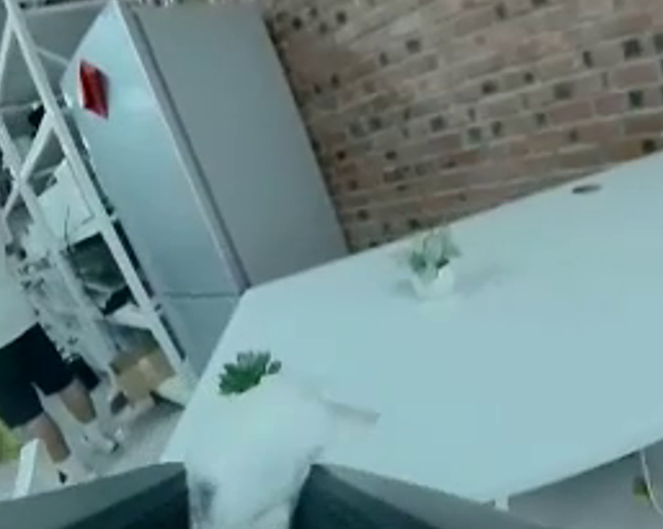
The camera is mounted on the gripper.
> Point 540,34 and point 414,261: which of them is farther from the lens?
The farther one is point 540,34.
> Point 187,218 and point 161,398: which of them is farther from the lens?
The farther one is point 161,398.
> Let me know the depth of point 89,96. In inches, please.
It's 37.2 inches away.
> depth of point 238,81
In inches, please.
That's 41.9 inches.
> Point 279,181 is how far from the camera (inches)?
Point 279,181 sits about 46.3 inches away.
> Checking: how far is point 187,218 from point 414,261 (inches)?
About 27.2 inches, straight-line.
